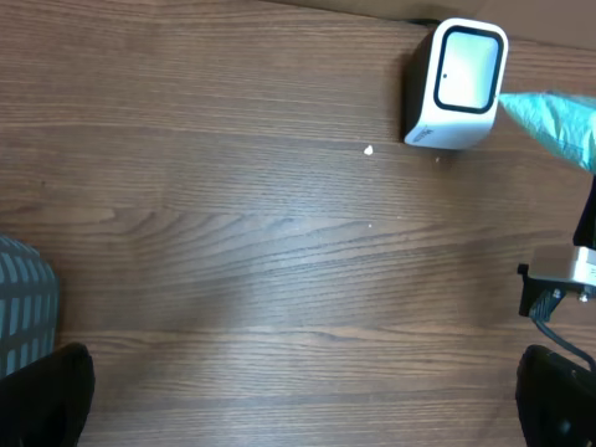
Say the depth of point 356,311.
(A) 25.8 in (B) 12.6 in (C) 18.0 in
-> C
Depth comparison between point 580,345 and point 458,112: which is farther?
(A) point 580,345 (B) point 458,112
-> A
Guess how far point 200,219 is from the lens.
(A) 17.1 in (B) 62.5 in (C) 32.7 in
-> A
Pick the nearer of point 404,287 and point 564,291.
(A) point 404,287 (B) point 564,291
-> B
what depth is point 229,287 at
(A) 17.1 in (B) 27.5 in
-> A
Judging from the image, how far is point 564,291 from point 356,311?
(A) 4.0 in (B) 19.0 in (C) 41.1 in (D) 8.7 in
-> D
